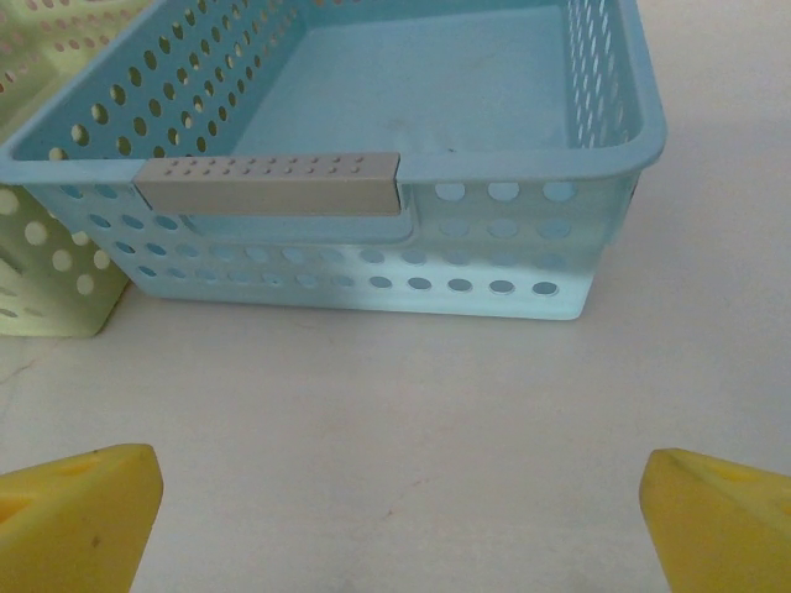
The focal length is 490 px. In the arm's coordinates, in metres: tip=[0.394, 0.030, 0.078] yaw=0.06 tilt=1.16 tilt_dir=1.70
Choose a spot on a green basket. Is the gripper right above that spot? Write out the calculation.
Green basket: at (50, 272)
Spot straight below the gripper: (432, 547)
Gap right in the picture ≈ -0.146 m
Gap up in the picture ≈ 0.095 m
Picture right, in the arm's axes = (cos(yaw), sin(yaw)) = (cos(0.06), sin(0.06)) = (0.998, 0.060)
Picture up, in the arm's axes = (-sin(yaw), cos(yaw)) = (-0.060, 0.998)
Move = gap right × picture right + gap up × picture up = -0.146 × (0.998, 0.060) + 0.095 × (-0.060, 0.998) = (-0.151, 0.086) m
New position = tip + move = (0.394, 0.030) + (-0.151, 0.086) = (0.243, 0.116) m
Length of the move = √((-0.151)² + 0.086²) = 0.174 m
Lined up (within 0.02 m)? 0.174 ≥ 0.02, so no
